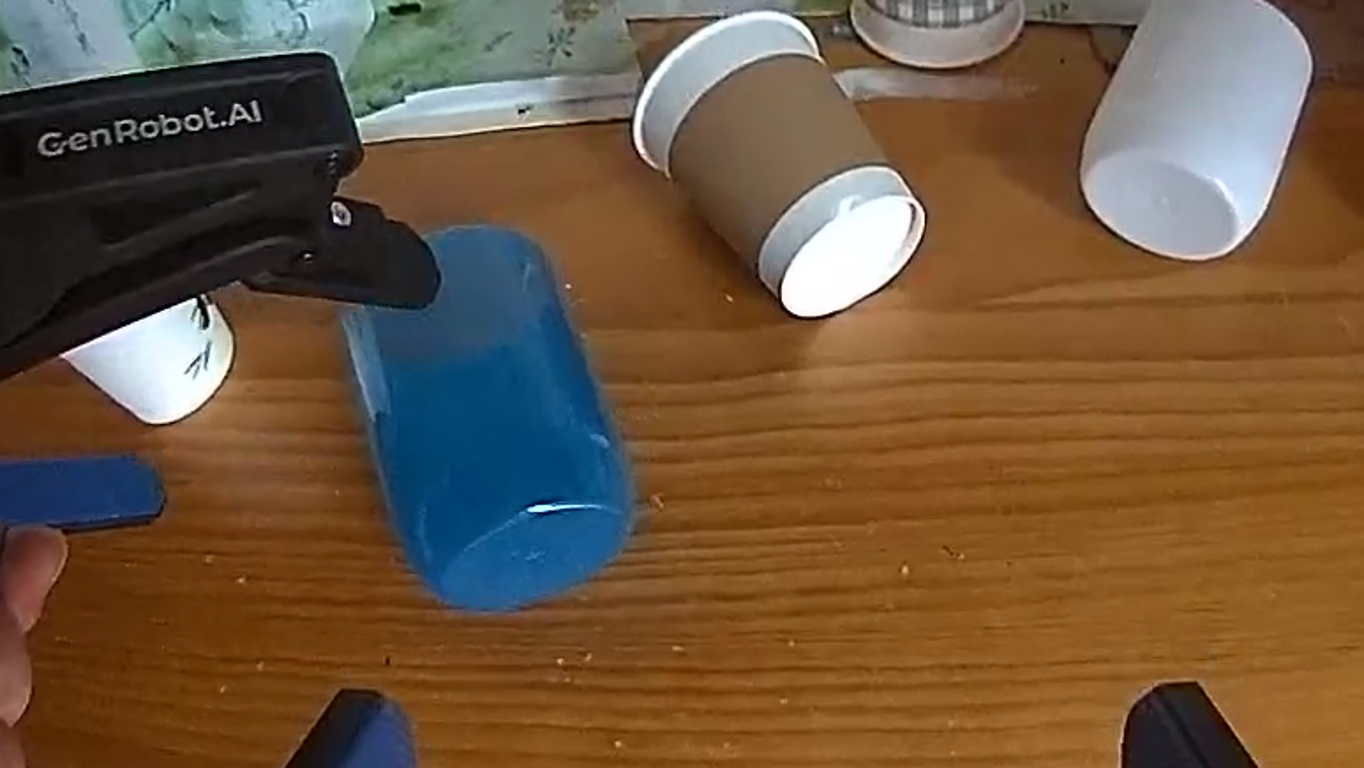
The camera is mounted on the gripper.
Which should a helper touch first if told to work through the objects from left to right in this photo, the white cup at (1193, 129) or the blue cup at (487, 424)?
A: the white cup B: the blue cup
B
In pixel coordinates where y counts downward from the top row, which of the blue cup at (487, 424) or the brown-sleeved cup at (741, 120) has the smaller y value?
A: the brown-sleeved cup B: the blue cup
A
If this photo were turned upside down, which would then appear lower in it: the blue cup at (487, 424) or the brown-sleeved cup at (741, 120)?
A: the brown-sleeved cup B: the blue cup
A
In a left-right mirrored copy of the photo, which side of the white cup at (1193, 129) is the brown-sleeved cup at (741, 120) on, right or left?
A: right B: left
A
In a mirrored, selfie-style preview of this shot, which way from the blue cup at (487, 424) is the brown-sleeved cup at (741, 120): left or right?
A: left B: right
A
